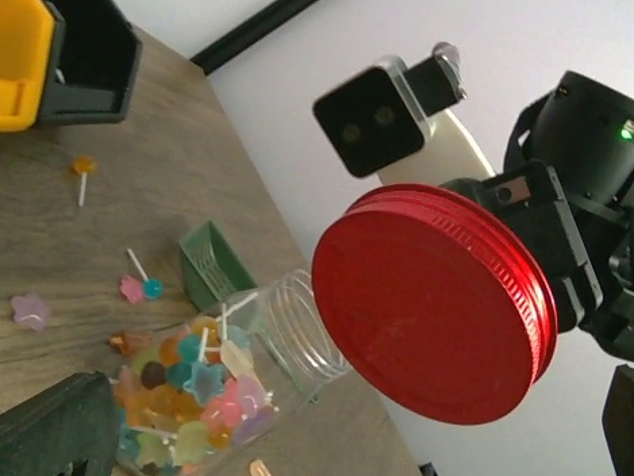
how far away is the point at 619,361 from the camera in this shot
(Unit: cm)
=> About 71.6 centimetres
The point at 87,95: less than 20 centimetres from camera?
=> No
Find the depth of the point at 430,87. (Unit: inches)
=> About 8.7 inches
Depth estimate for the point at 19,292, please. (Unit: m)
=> About 0.294 metres
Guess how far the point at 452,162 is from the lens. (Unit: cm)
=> About 23.2 centimetres
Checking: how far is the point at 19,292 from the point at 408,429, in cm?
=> About 63.3 centimetres
